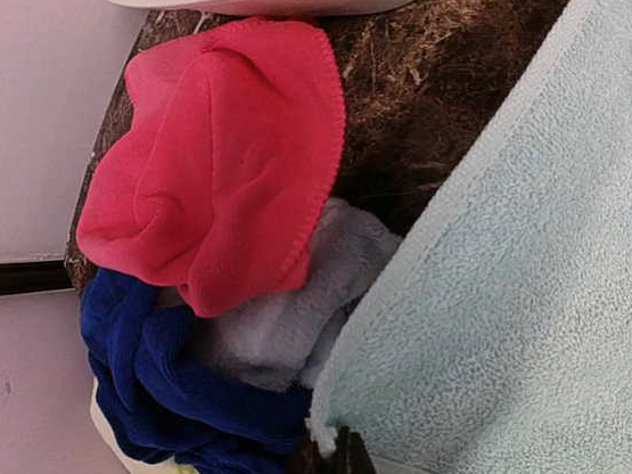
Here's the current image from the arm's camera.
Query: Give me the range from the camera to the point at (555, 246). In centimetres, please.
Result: 13 centimetres
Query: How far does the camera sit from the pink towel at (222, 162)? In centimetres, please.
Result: 17 centimetres
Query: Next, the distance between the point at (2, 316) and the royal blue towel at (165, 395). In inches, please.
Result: 14 inches
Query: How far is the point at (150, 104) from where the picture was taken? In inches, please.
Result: 9 inches
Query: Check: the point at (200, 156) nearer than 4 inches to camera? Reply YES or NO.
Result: NO
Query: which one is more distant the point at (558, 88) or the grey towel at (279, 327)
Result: the grey towel at (279, 327)
